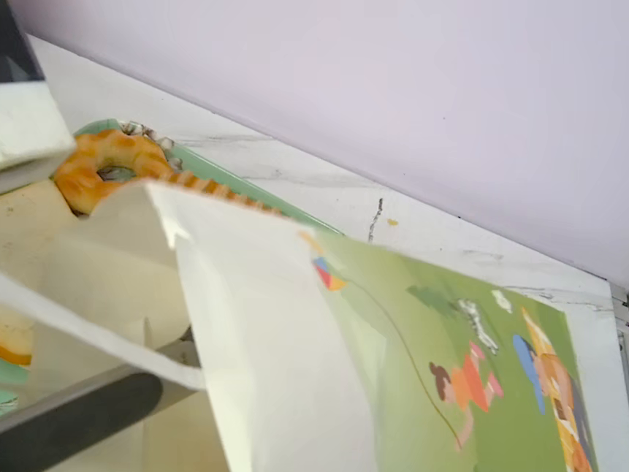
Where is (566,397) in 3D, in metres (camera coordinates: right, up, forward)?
(0.117, -0.071, 0.232)

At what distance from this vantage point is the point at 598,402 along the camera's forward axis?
1.512ft

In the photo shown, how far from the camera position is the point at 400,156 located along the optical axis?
1.915 feet

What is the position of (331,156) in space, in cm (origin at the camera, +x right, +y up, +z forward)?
(1.8, 8.8, 60.7)

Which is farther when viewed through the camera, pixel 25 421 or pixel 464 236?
pixel 464 236

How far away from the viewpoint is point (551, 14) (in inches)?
18.34

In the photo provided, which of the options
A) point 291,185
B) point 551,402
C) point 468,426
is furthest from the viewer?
point 291,185

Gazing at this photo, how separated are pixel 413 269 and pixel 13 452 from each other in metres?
0.143

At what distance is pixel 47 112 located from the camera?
143mm

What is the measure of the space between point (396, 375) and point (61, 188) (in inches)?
14.56

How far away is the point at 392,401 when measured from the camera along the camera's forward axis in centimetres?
14.6

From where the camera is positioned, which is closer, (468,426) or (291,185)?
(468,426)

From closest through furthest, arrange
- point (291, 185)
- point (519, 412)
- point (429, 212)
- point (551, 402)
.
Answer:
point (519, 412)
point (551, 402)
point (291, 185)
point (429, 212)

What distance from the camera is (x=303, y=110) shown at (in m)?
0.582

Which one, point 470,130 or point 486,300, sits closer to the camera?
point 486,300

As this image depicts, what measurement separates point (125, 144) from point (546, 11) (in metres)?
0.398

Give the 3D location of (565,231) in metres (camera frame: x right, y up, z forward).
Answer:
(0.287, 0.002, 0.586)

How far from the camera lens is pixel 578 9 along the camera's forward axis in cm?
45.9

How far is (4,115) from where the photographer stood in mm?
132

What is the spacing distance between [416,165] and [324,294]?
0.461 metres

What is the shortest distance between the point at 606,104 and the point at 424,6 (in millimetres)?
195

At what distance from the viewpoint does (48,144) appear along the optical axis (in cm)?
14.1

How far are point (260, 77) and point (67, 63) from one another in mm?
224
